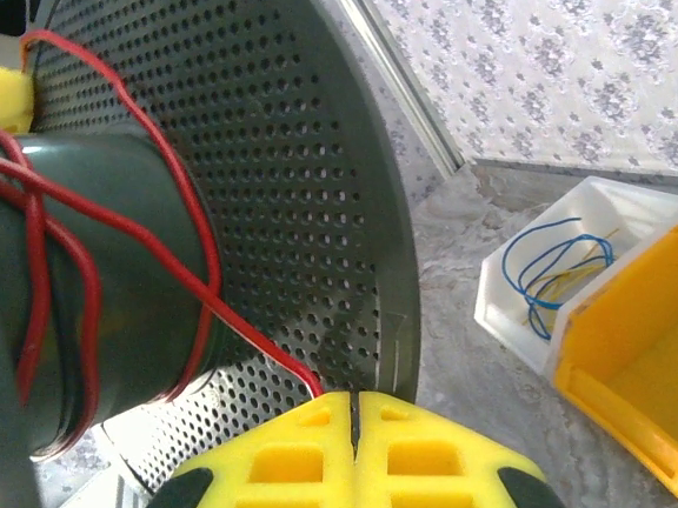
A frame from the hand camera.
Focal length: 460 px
What's the z-distance of the yellow plastic bin at (631, 327) from the camera?
Answer: around 35 centimetres
I need to know which of the surface at (267, 398) and the white plastic bin at (507, 296) is farther from the camera.
Answer: the white plastic bin at (507, 296)
In this picture, how far from the camera is the surface at (364, 455)?
Answer: around 7 centimetres
